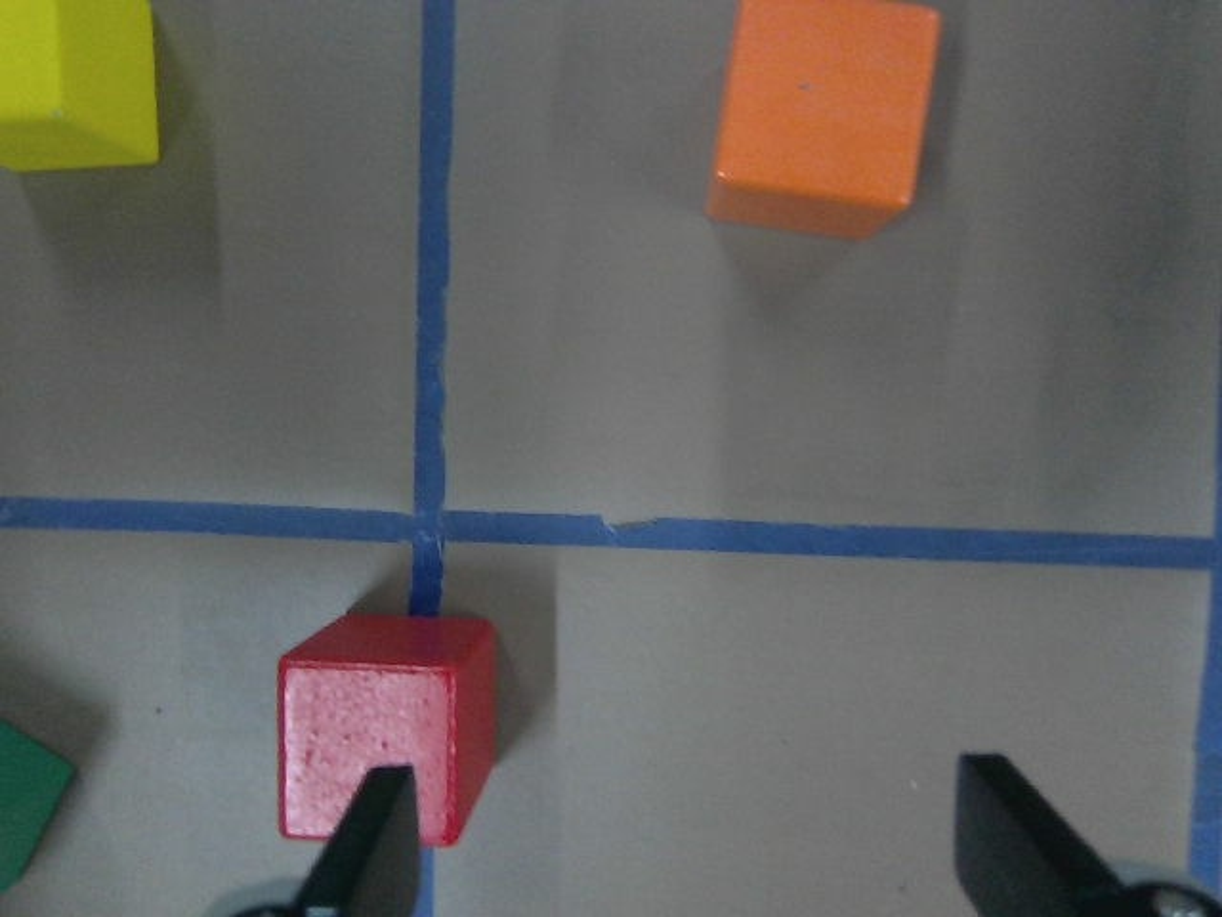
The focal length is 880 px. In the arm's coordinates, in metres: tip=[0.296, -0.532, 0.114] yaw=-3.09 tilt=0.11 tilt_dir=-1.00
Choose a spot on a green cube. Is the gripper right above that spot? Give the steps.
Green cube: at (35, 774)
Spot straight below the gripper: (675, 645)
Error right in the image ~ -0.201 m
Error up in the image ~ -0.038 m
Image right, in the arm's axes = (cos(yaw), sin(yaw)) = (cos(-3.09), sin(-3.09)) = (-0.999, -0.052)
Image up, in the arm's axes = (-sin(yaw), cos(yaw)) = (0.052, -0.999)
Move = error right * image right + error up * image up = -0.201 * (-0.999, -0.052) + (-0.038) * (0.052, -0.999) = (0.199, 0.048) m
Target = tip + move = (0.296, -0.532) + (0.199, 0.048) = (0.495, -0.484) m
Distance to move = sqrt(0.199**2 + 0.048**2) = 0.205 m
Lined up (within 0.02 m)? 0.205 >= 0.02, so no
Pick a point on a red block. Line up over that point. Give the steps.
Red block: at (379, 688)
Spot straight below the gripper: (675, 645)
Error right in the image ~ -0.078 m
Error up in the image ~ 0.000 m
Image right, in the arm's axes = (cos(yaw), sin(yaw)) = (cos(-3.09), sin(-3.09)) = (-0.999, -0.052)
Image up, in the arm's axes = (-sin(yaw), cos(yaw)) = (0.052, -0.999)
Move = error right * image right + error up * image up = -0.078 * (-0.999, -0.052) + 0.000 * (0.052, -0.999) = (0.078, 0.004) m
Target = tip + move = (0.296, -0.532) + (0.078, 0.004) = (0.374, -0.528) m
Distance to move = sqrt(0.078**2 + 0.004**2) = 0.078 m
Already lined up (within 0.02 m)? 0.078 >= 0.02, so no
